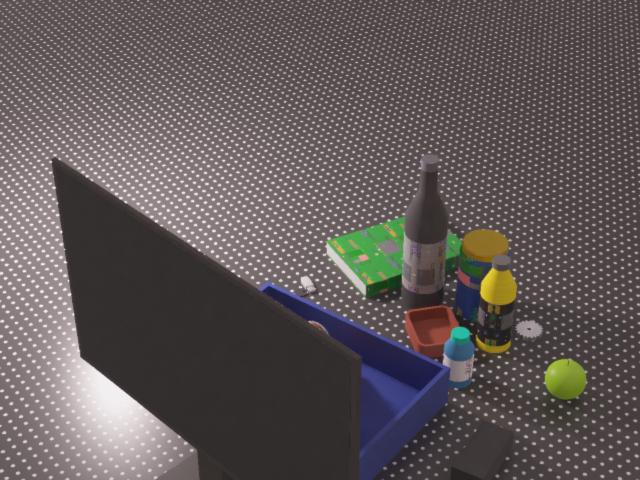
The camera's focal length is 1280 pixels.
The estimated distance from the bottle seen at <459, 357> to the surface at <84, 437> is 62 centimeters.
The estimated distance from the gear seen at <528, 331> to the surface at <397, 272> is 27 centimeters.
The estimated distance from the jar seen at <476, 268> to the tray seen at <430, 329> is 14 centimeters.
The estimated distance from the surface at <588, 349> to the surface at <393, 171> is 65 centimeters.
